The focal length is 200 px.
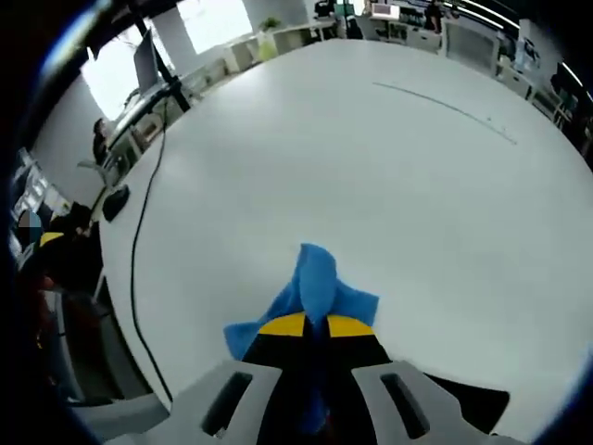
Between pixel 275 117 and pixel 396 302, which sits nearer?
pixel 396 302

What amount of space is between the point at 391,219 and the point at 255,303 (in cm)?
12.9

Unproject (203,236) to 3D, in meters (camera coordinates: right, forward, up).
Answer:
(-0.107, 0.181, -0.010)

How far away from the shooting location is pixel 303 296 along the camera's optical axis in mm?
108

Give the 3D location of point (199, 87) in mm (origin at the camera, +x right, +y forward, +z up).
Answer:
(-2406, 3044, 3129)

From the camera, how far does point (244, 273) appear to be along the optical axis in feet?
0.508

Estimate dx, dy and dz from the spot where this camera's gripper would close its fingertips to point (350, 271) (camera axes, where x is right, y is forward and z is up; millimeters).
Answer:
(21, 12, 23)

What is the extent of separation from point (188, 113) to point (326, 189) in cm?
48.9

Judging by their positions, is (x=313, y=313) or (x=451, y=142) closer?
(x=313, y=313)

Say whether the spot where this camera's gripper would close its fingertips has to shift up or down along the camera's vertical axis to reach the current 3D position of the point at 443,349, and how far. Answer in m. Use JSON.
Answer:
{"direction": "down", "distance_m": 0.034}

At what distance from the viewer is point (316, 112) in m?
0.247

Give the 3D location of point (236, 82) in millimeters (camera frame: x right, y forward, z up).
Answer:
(-203, 422, 415)

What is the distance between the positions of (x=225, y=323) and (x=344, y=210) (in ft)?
0.452

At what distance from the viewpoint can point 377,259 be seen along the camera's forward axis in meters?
0.140

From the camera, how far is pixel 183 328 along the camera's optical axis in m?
0.139

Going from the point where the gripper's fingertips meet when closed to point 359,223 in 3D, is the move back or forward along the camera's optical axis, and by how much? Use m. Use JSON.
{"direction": "forward", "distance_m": 0.028}

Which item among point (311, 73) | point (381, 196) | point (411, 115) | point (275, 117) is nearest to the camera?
point (381, 196)

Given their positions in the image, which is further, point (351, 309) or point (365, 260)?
point (365, 260)

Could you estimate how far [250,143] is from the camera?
23.8cm

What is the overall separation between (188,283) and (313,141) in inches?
8.10

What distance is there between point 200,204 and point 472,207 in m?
0.292

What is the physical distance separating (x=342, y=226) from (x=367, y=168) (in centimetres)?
7.0

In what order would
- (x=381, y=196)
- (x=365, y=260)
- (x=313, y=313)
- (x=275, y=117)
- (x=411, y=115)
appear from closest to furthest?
1. (x=313, y=313)
2. (x=365, y=260)
3. (x=381, y=196)
4. (x=411, y=115)
5. (x=275, y=117)

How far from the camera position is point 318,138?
0.216 m

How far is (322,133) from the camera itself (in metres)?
0.219

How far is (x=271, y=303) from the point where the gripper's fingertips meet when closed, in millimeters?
40

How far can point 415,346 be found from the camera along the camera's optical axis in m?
0.103
